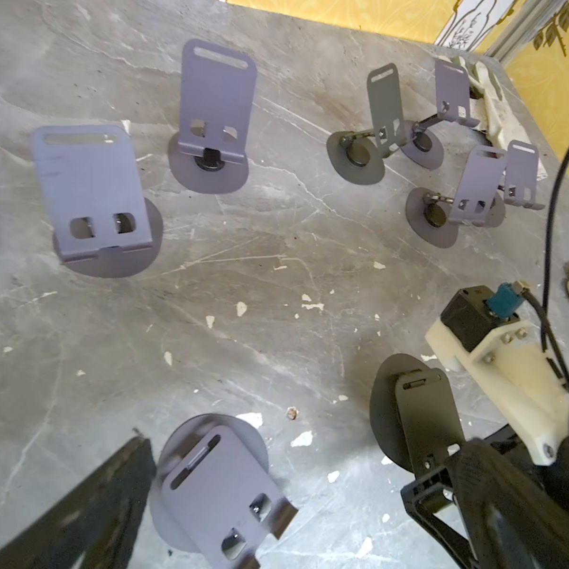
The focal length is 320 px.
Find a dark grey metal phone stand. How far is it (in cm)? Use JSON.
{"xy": [208, 160], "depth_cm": 32.0}
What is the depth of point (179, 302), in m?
0.28
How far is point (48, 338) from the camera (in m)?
0.23
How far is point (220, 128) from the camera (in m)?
0.28
